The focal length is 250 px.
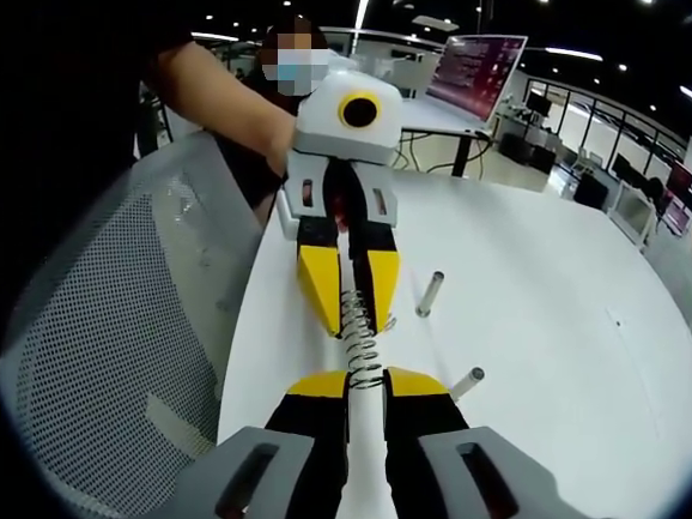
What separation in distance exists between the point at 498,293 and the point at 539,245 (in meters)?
0.210

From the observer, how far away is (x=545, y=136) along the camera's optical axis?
3438 mm

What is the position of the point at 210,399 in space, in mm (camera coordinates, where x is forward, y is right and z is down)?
(191, -132, 133)

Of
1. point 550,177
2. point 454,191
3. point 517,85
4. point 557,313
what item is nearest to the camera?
point 557,313

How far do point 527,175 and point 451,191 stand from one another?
166.91 inches

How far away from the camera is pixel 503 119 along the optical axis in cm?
361.5

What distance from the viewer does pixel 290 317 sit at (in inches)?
10.01

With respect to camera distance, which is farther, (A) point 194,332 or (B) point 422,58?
(B) point 422,58

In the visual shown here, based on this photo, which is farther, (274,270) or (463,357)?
(274,270)

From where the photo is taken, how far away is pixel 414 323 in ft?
0.838

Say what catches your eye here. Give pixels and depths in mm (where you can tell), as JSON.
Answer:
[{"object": "spring", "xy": [359, 335], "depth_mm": 132}, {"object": "mesh chair", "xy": [120, 337]}]

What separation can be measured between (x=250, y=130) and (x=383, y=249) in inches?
8.57

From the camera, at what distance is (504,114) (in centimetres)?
371.6

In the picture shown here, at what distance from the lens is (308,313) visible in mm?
259

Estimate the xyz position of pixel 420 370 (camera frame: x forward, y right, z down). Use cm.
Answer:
(21.4, 6.9, 10.4)

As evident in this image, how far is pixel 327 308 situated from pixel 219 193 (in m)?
0.240

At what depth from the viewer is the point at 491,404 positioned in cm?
18.2

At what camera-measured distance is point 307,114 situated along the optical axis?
0.146 m
